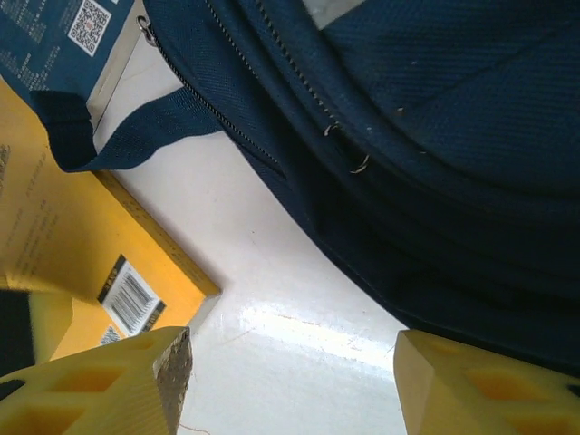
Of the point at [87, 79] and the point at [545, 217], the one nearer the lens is the point at [545, 217].
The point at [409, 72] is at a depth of 2 inches.
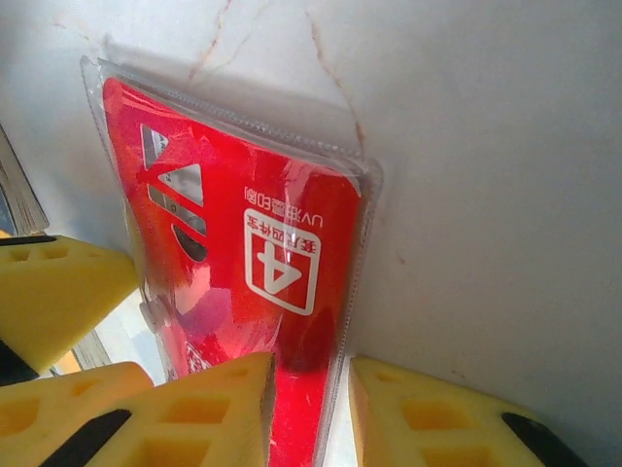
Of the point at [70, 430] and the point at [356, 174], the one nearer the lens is the point at [356, 174].
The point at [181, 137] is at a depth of 3 inches.
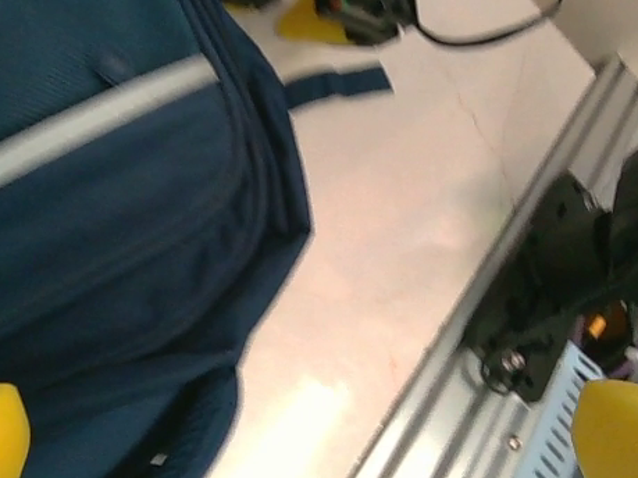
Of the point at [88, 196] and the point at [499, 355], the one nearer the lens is the point at [88, 196].
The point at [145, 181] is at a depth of 8 inches.
